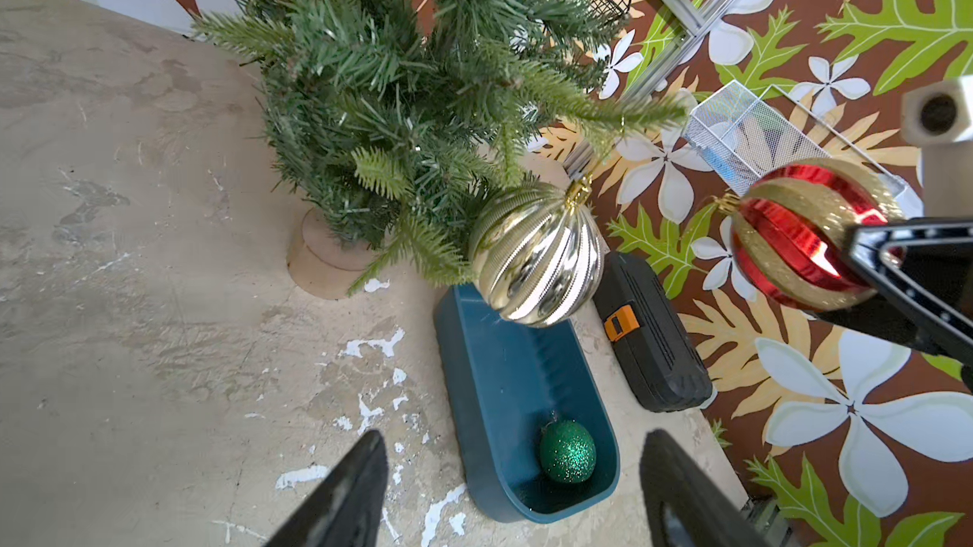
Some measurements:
1. Tell me the sideways offset of the tree relative to the end effector.
A. left: 6.8 cm
B. right: 6.8 cm
A. left: 6.8 cm
2. distance left right from fingers to the red-and-gold striped ornament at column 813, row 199?
A. left: 14.2 cm
B. right: 14.2 cm
B. right: 14.2 cm
3. how far in front of the tool tip is the red-and-gold striped ornament, along the approach
A. 18.1 cm
B. 6.7 cm
C. 4.1 cm
D. 11.0 cm
D. 11.0 cm
4. Could you work out how far sideways the hand needs to shift to line up with the gold-and-white bauble at column 536, row 256?
right: 1.0 cm
5. Tell me how much farther the gripper must advance to line up with the gold-and-white bauble at column 536, row 256.
A. 14.8 cm
B. 21.6 cm
C. 7.0 cm
D. 10.2 cm
D. 10.2 cm
